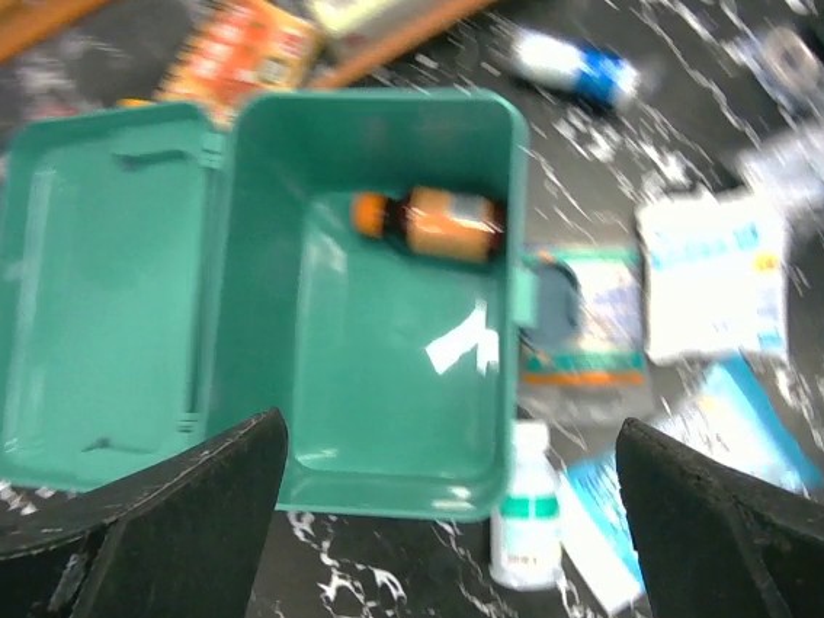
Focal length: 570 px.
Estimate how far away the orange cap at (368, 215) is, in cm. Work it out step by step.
Physical span ≈ 2.7 cm
Edges: (366, 234), (371, 194)
Span in the image = sqrt((371 - 366)^2 + (234 - 194)^2) = 40 px
Depth = focal length * physical span / span in the image = 570 * 2.7 / 40 = 38.5 cm
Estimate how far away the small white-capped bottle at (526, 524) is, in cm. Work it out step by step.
Physical span ≈ 10.1 cm
Edges: (526, 420), (526, 589)
Span in the image = 589 - 420 = 169 px
Depth = focal length * physical span / span in the image = 570 * 10.1 / 169 = 34.1 cm
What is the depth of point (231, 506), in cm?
11.3
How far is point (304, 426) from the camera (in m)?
0.400
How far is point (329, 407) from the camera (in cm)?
40.1
